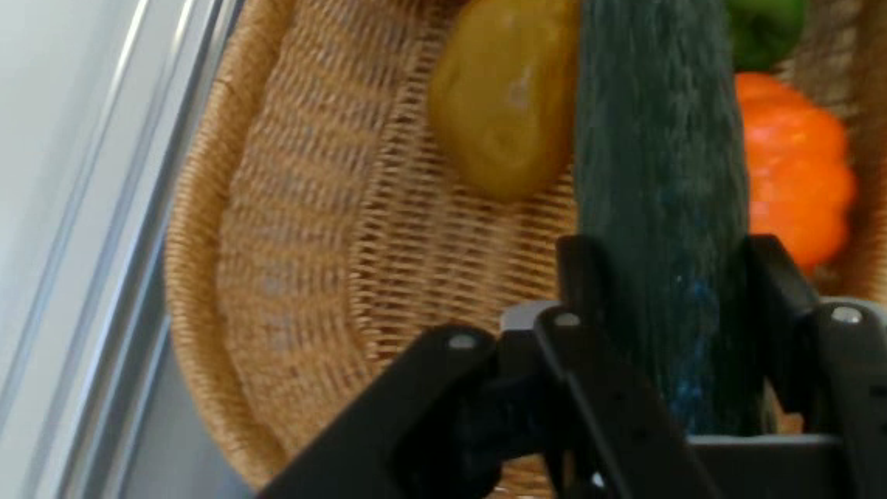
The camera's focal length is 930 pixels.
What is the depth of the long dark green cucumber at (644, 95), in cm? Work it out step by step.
Physical size ≈ 3.1 cm
Edges: (577, 100), (733, 89)
Size in the image = √((733 - 577)² + (100 - 89)²) = 156 px
Depth = focal length · physical size / size in the image = 930 · 3.1 / 156 = 18.5 cm
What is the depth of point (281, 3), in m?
0.40
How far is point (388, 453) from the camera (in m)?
0.11
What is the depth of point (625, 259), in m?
0.17
